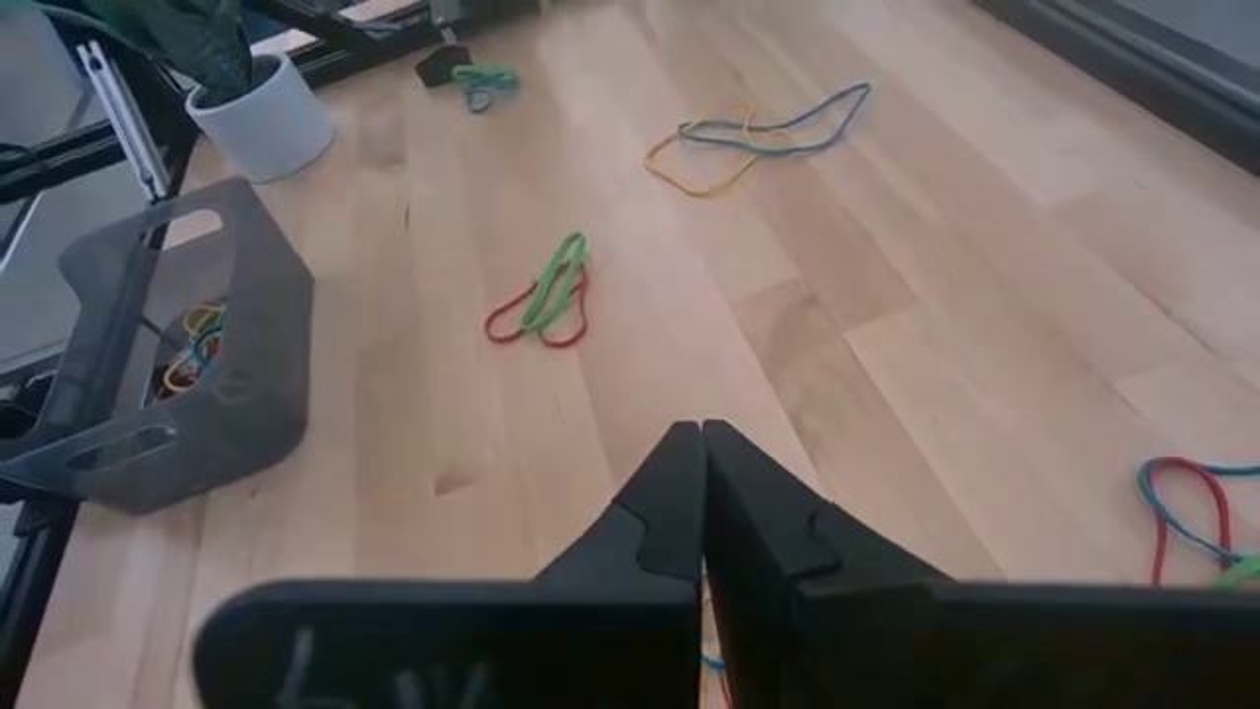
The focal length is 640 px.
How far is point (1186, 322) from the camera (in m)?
0.30
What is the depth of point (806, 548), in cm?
6.5
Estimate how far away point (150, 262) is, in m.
0.46
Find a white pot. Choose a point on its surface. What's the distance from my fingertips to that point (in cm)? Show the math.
Where the fingertips would meet: at (688, 460), depth ≈ 10.9 cm
White pot: at (268, 128), depth ≈ 54.9 cm
Forward = object depth - fingertip depth = 54.9 - 10.9 = 44.0 cm
Right of the fingertips ≈ -32.0 cm
Down from the fingertips ≈ -21.1 cm
Total distance = sqrt(forward^2 + right^2 + down^2) = sqrt(44.0^2 + (-32.0)^2 + (-21.1)^2) = 58.4 cm
